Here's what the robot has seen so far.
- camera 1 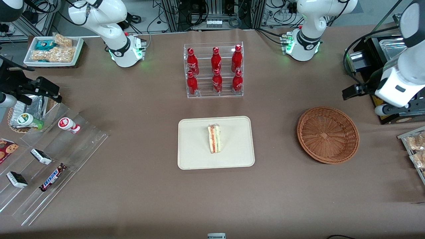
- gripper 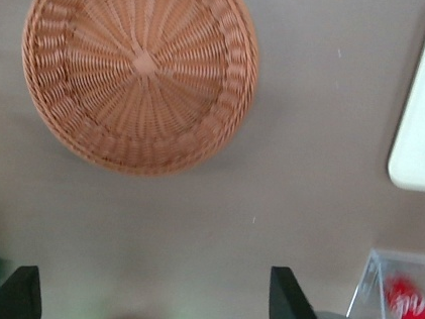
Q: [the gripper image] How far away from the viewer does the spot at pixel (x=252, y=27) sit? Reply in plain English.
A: It's 46.2 cm away.
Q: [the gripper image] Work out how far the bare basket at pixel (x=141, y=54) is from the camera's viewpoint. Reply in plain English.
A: The bare basket at pixel (x=141, y=54) sits about 50.9 cm away.
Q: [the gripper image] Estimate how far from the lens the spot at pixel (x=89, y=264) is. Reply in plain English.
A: Somewhere near 65.3 cm.
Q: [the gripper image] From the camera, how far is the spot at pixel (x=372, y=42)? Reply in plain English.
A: Looks like 52.3 cm.
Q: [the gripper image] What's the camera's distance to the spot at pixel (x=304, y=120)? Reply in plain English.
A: Depth: 56.2 cm.
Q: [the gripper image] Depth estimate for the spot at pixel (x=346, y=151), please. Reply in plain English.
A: Looks like 58.1 cm.
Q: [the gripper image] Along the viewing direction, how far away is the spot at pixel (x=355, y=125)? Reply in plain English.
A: It's 56.7 cm away.
